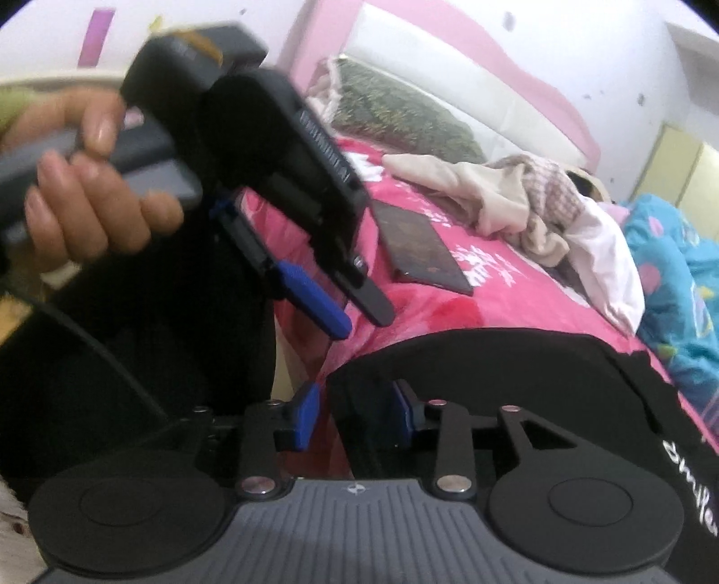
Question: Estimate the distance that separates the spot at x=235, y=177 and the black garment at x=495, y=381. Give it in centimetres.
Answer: 17.6 centimeters

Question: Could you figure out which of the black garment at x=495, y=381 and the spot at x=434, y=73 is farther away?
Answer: the spot at x=434, y=73

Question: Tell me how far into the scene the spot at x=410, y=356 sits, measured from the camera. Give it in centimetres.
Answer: 19.6 centimeters

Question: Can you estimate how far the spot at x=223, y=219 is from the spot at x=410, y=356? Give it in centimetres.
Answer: 13.0 centimeters

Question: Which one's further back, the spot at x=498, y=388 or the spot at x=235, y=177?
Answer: the spot at x=498, y=388

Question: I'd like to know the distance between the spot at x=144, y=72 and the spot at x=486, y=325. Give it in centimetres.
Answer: 25.5 centimeters

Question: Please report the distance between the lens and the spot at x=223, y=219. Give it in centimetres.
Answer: 16.1 centimeters

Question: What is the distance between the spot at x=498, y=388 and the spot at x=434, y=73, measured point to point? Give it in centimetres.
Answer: 100.7 centimeters

